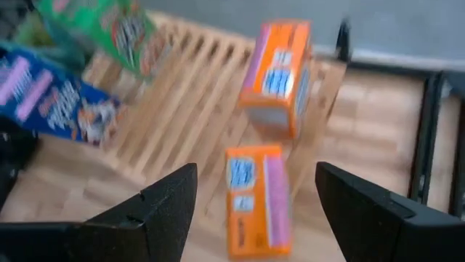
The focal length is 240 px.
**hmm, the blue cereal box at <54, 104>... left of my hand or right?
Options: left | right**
left

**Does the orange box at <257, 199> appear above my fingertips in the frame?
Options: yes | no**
no

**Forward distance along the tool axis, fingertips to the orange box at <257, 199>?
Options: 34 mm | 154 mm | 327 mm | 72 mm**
34 mm

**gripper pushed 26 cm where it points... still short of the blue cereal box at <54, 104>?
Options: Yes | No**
No

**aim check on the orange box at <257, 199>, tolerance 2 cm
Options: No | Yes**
No

